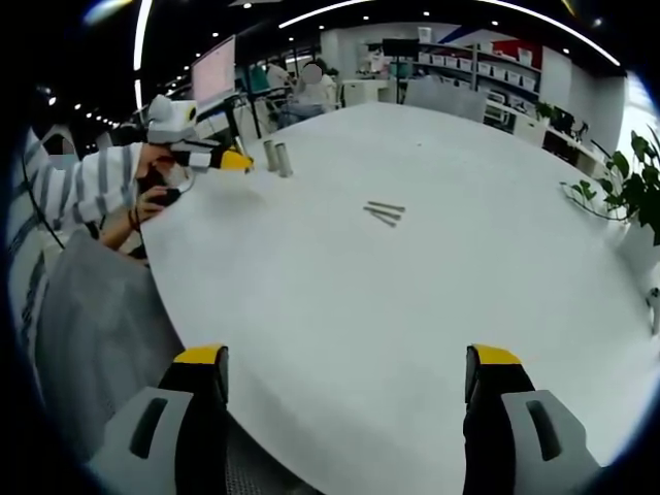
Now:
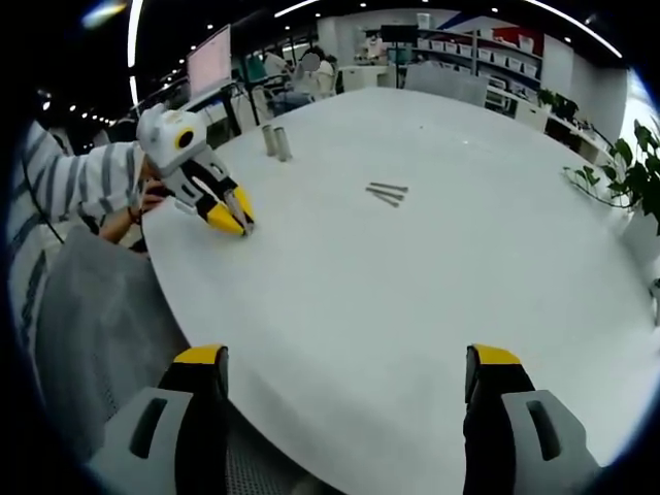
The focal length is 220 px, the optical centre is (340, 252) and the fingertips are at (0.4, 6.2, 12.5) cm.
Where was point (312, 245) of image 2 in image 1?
[310, 262]
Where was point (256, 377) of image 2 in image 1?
[256, 380]
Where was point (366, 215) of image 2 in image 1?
[363, 233]
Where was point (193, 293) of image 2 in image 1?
[191, 301]
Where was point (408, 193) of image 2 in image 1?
[405, 213]
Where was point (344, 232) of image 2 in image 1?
[342, 250]
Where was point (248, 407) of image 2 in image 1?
[244, 416]
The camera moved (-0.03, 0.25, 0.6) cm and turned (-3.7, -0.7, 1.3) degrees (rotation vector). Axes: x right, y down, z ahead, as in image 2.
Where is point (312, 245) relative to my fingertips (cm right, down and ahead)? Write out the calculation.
Same point in image 1: (310, 262)
Lens distortion: small
Without the rotation = (310, 262) rotated by (3.7, 0.7, -1.3) degrees = (313, 248)
Parallax in y = 248 - 245 = 3 px, too small to triangulate
Estimated depth ≈ 23.4 cm
Right of the camera = (x - centre x) * depth / focal length = (312 - 340) * 23.4 / 220 = -3.0 cm
Down from the camera = (y - centre y) * depth / focal length = (245 - 252) * 23.4 / 220 = -0.7 cm
From the fingertips = (right, down, depth) - fingertips = (-3.0, -0.7, 23.4) - (0.4, 6.2, 12.5) = (-3.4, -6.9, 10.9) cm
Is that point where the fingertips would close? no
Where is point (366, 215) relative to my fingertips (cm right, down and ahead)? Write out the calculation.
Same point in image 1: (363, 233)
Lens distortion: small
Without the rotation = (363, 233) rotated by (3.7, 0.7, -1.3) degrees = (365, 218)
Parallax in y = 218 - 215 = 3 px, too small to triangulate
Estimated depth ≈ 25.5 cm
Right of the camera = (x - centre x) * depth / focal length = (366 - 340) * 25.5 / 220 = 3.0 cm
Down from the camera = (y - centre y) * depth / focal length = (215 - 252) * 25.5 / 220 = -4.3 cm
From the fingertips = (right, down, depth) - fingertips = (3.0, -4.3, 25.5) - (0.4, 6.2, 12.5) = (2.6, -10.5, 13.0) cm
Is that point where the fingertips would close? no
